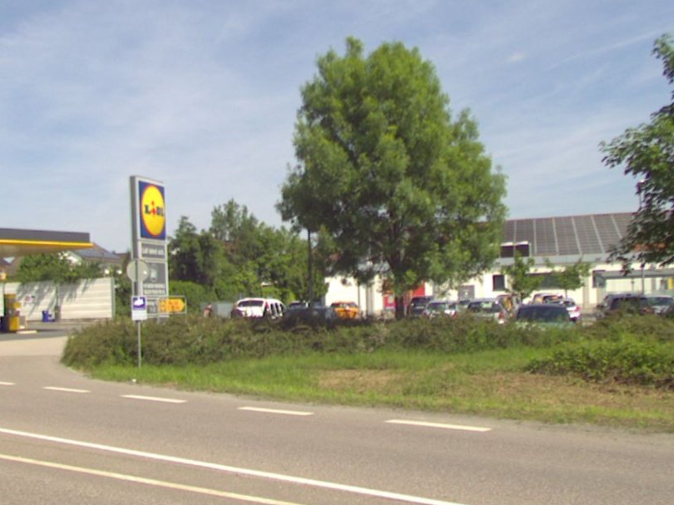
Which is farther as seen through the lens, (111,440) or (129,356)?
(129,356)

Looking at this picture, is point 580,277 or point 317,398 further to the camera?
point 580,277

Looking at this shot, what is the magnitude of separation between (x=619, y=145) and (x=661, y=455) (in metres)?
15.1

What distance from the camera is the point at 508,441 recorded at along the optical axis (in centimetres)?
960

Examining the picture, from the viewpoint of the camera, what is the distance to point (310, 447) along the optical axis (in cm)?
922

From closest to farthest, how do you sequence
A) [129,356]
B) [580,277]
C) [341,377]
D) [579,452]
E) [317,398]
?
[579,452] → [317,398] → [341,377] → [129,356] → [580,277]

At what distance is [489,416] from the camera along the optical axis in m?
12.1

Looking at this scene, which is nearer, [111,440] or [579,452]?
[579,452]

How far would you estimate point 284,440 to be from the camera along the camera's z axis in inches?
388

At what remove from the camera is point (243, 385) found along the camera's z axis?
56.7ft

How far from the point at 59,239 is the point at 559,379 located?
39.4 metres

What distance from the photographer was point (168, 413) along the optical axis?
1274cm

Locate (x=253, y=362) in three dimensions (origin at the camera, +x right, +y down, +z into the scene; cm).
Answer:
(-208, 263, 2030)

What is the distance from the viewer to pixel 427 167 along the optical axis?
20.3 metres

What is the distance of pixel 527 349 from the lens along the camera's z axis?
16.7 m

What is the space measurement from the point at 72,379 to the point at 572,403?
40.4ft

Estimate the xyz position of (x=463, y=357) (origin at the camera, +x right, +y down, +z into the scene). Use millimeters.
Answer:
(2686, 2230, 18357)

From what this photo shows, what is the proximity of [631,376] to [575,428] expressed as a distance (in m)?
5.11

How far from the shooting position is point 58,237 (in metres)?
49.0

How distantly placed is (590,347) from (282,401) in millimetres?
5900

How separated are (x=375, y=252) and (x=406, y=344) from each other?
538 centimetres

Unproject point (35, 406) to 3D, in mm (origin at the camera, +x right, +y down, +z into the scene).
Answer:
(-5276, 2605, 13975)

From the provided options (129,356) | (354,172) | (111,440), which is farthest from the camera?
(129,356)
